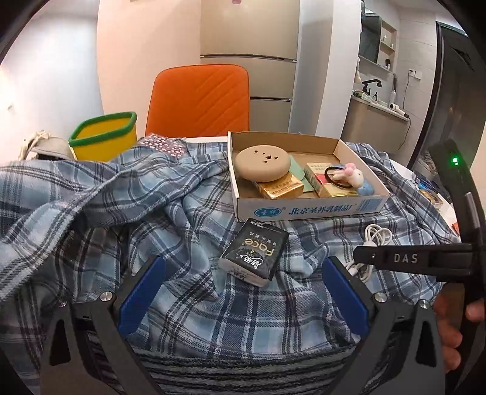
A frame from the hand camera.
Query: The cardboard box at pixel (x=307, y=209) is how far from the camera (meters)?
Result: Approx. 0.217 meters.
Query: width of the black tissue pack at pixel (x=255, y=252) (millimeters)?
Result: Approx. 48 millimeters.
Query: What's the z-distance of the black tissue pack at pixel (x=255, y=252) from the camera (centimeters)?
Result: Approx. 16.1 centimeters.
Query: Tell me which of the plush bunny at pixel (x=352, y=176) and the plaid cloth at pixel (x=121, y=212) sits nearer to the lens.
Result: The plaid cloth.
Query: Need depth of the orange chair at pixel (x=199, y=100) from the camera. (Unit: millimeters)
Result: Approx. 535 millimeters.
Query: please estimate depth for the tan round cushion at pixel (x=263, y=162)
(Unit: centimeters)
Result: Approx. 25.2 centimeters.
